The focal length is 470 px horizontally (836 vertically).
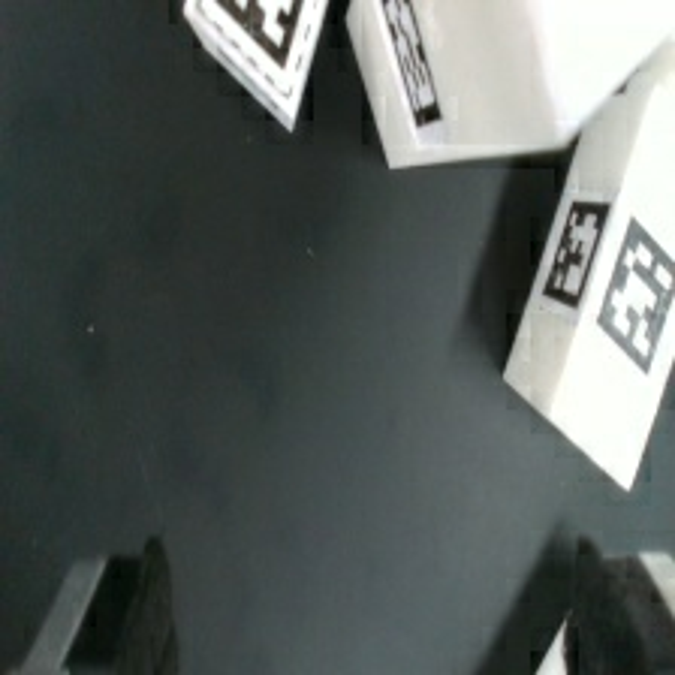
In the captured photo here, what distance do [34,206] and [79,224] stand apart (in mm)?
13

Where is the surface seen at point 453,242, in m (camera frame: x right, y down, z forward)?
(0.038, -0.017, 0.162)

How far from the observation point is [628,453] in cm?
14.3

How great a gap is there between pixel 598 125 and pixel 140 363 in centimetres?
15.4

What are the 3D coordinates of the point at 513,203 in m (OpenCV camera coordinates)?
(0.059, -0.025, 0.163)

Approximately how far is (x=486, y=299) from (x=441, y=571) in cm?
5.7

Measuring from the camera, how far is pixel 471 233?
162 mm

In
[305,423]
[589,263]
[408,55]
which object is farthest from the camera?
[305,423]

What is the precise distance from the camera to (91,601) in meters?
0.07

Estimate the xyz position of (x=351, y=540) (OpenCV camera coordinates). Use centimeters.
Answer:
(0.3, 4.1, 16.8)

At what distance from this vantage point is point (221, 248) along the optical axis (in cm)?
15.4

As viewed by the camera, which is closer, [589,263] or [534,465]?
[589,263]

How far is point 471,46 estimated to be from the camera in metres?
0.08

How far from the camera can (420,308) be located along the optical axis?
0.16 metres

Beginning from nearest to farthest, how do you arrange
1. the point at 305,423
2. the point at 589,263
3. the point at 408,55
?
1. the point at 408,55
2. the point at 589,263
3. the point at 305,423

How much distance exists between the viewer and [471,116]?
0.279 feet

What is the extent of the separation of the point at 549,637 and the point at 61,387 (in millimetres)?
179

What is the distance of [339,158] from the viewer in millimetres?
155

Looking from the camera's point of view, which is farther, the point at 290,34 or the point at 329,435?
the point at 329,435

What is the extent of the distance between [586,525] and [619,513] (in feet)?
0.04

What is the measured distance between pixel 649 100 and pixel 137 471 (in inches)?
6.62

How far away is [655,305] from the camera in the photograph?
0.460ft

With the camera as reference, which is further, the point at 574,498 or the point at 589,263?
the point at 574,498
